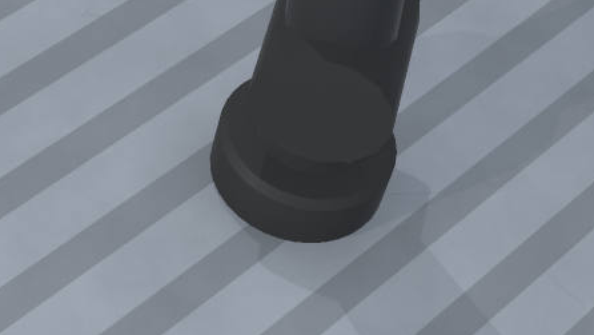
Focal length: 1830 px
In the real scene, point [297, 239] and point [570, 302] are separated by one hundred forty-three millimetres, point to point.
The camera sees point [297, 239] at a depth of nine hundred thirteen millimetres.
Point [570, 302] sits nine hundred thirty-two millimetres from the camera.
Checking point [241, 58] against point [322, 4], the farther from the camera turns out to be point [241, 58].
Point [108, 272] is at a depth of eight hundred eighty-four millimetres.
